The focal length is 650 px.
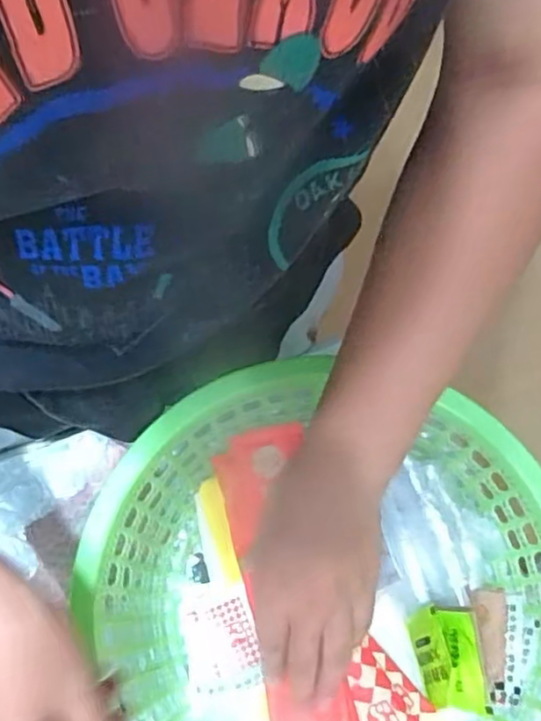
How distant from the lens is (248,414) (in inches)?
18.98

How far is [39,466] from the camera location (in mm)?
544

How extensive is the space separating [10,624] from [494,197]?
0.314 metres

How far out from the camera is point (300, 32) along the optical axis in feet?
0.675

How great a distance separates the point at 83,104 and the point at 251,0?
0.193 feet

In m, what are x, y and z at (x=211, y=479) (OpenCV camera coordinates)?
(-0.046, 0.094, 0.500)

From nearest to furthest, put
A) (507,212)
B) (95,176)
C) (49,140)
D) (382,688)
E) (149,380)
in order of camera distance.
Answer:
(49,140), (95,176), (507,212), (149,380), (382,688)

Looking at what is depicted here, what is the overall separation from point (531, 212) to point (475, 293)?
0.157ft

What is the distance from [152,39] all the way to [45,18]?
0.099ft

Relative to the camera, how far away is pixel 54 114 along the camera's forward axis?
8.02 inches

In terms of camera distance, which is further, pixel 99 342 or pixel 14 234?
pixel 99 342

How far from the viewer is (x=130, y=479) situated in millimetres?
439

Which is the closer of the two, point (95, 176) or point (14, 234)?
point (95, 176)

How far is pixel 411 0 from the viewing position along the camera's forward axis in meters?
0.223

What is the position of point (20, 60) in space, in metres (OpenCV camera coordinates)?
(-0.071, -0.084, 0.188)

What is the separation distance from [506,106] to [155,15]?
0.606ft

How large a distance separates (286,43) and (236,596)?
1.257ft

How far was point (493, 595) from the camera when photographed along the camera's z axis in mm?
448

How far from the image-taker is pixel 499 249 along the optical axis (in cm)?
33.3

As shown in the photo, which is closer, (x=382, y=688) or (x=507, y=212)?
(x=507, y=212)

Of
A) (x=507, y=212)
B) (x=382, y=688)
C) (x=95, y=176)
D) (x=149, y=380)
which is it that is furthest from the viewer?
(x=382, y=688)

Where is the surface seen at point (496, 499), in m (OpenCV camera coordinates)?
(0.161, 0.099, 0.456)

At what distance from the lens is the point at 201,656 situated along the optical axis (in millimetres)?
458
